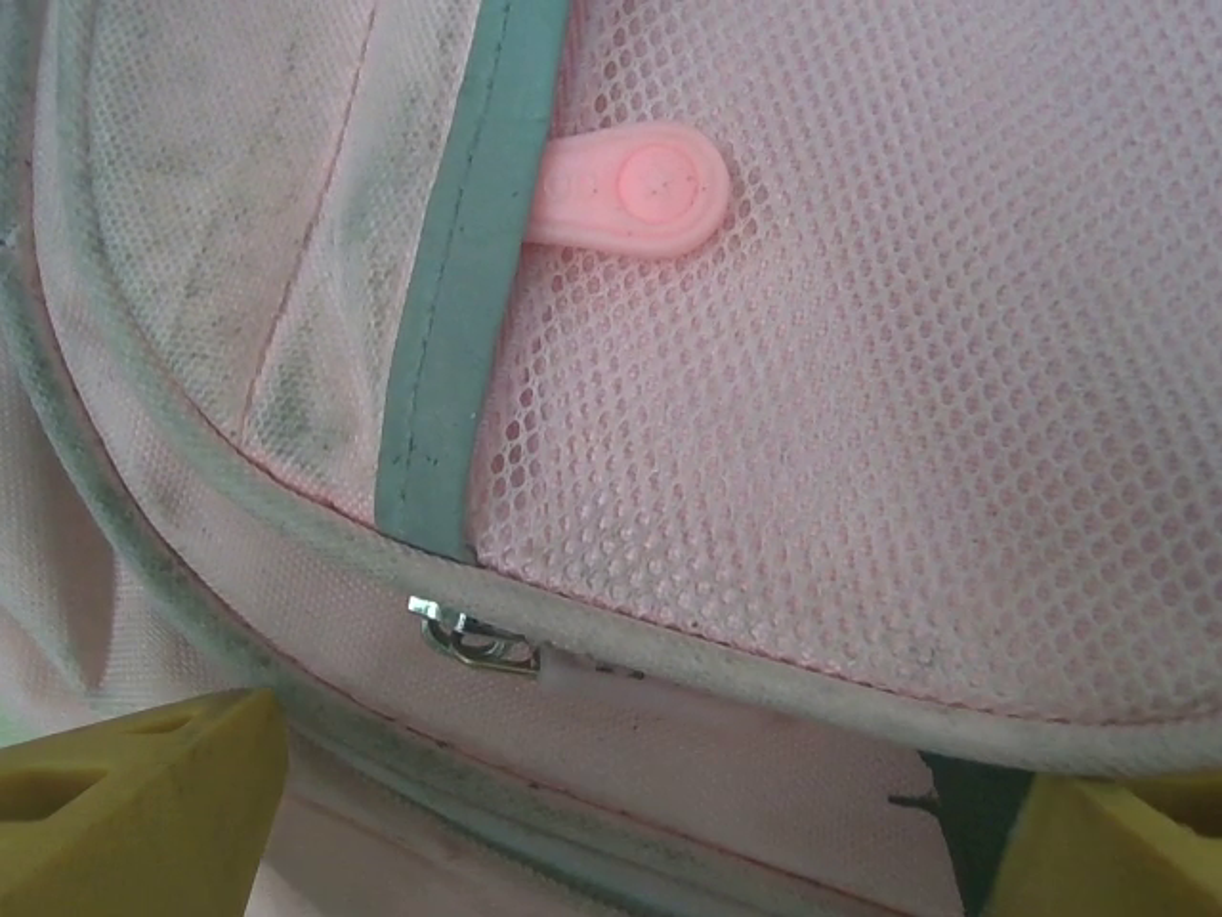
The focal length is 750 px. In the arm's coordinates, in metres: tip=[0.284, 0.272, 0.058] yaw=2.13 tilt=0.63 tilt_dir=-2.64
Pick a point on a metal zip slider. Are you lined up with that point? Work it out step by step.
Metal zip slider: pixel (447, 639)
Spot straight below the gripper: (621, 736)
Gap right in the image ≈ -0.023 m
Gap up in the image ≈ 0.013 m
Image right, in the arm's axes = (cos(yaw), sin(yaw)) = (cos(2.13), sin(2.13)) = (-0.531, 0.848)
Image up, in the arm's axes = (-sin(yaw), cos(yaw)) = (-0.848, -0.531)
Move = gap right · image right + gap up · image up = -0.023 · (-0.531, 0.848) + 0.013 · (-0.848, -0.531) = (0.001, -0.026) m
Target = tip + move = (0.284, 0.272) + (0.001, -0.026) = (0.285, 0.246) m
Distance to move = √(0.001² + (-0.026)²) = 0.026 m
Lined up (within 0.02 m)? 0.026 ≥ 0.02, so no
